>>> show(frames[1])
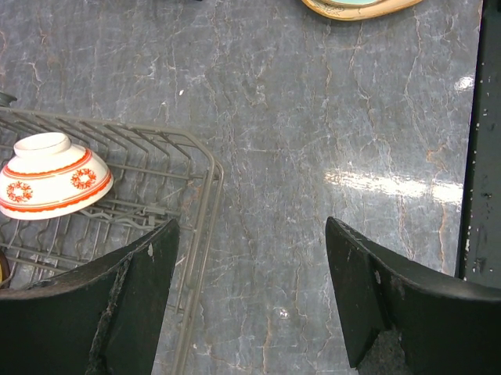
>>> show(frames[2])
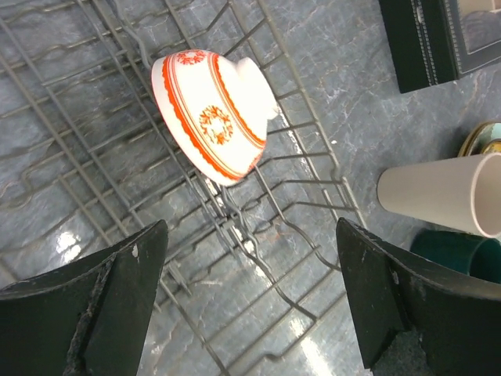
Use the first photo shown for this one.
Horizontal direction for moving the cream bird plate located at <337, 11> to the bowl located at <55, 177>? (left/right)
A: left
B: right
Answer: A
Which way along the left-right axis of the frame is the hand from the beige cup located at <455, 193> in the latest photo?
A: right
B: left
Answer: B
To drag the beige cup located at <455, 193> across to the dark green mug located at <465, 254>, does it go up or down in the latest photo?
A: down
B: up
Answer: A
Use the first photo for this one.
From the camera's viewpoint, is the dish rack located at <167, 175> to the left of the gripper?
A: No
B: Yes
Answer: B
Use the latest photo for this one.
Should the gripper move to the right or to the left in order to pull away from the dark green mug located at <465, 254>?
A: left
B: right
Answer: A
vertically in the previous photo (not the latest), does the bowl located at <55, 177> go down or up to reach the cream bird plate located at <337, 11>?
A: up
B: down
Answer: A
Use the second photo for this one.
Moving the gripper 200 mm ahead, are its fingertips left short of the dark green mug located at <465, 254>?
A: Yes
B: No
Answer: B
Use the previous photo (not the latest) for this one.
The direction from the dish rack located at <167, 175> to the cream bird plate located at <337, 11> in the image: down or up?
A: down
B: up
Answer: B
